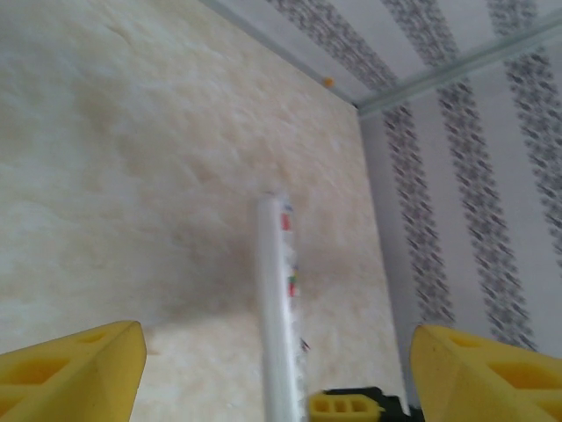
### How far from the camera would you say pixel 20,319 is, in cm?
It's 24.1 cm away.

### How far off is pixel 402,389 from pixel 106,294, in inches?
Just about 25.6 in.

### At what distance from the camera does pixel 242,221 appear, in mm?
Estimated at 441 mm.

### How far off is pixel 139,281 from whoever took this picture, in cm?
31.6 cm from the camera.

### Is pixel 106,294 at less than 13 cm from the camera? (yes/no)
No

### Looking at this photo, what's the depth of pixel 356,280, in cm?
I'd say 65.2 cm.

